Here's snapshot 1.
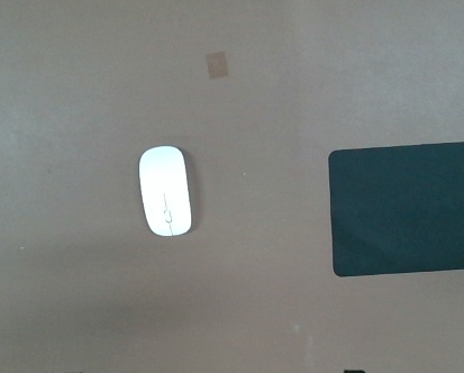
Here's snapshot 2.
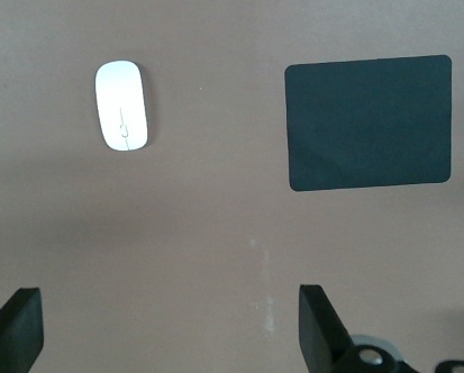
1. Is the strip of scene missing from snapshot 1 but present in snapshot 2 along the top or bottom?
bottom
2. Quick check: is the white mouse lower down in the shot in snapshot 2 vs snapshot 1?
no
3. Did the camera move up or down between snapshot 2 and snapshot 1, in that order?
up
